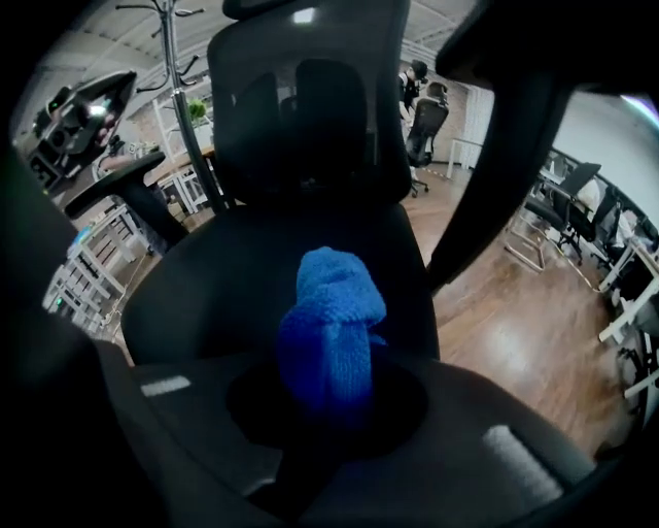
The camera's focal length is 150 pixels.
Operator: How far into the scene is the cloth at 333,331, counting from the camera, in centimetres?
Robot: 6
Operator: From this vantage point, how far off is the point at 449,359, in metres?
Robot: 0.54
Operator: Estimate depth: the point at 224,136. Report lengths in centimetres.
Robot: 26
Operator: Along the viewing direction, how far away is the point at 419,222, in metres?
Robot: 1.35
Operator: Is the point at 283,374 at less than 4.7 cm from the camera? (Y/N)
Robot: N
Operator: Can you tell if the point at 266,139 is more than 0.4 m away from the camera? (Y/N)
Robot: N
